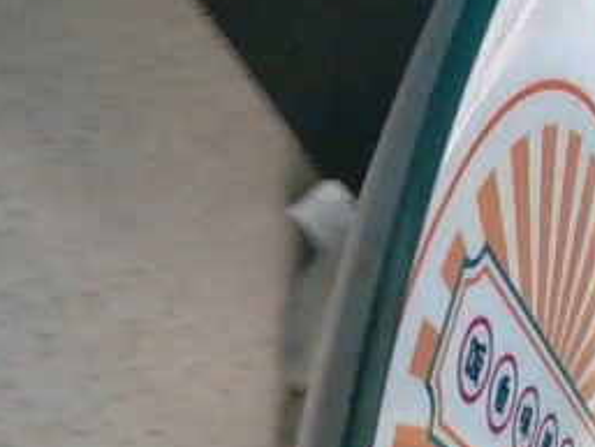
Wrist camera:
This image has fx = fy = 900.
Input: Distance of the spot at pixel <429, 5> from the lens? Tell me briefly.
Output: 36.0 centimeters.
Input: So how far away from us is the spot at pixel <262, 91> in this picture? Tell me briefly.
Output: Looks like 42.7 centimeters.
Input: Tell me the distance from the viewpoint to the spot at pixel <184, 341>. Answer in a sentence.
Output: I'd say 36.7 centimeters.
Input: Is the spot at pixel <434, 116> out past 20 centimeters from the camera? Write 1 for yes and 0 for no.
Output: 0
Input: Find the distance between the spot at pixel <434, 116> and the spot at pixel <184, 341>. Answer in a sentence.
Output: The distance is about 30.5 centimeters.
